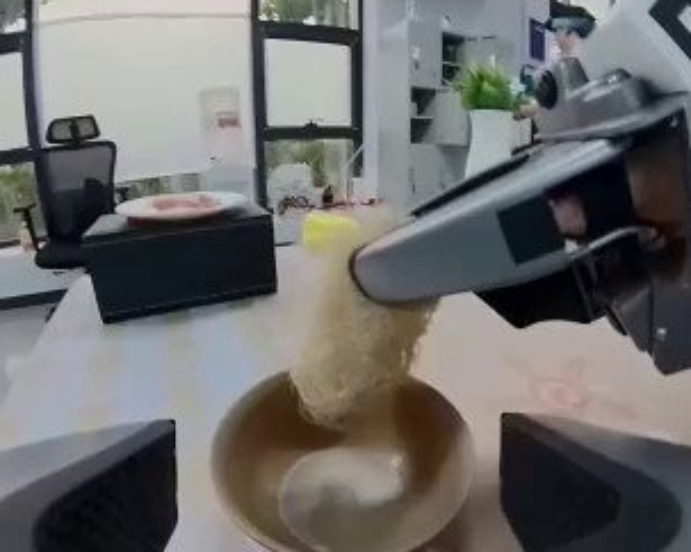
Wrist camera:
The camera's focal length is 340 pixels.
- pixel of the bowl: (343, 477)
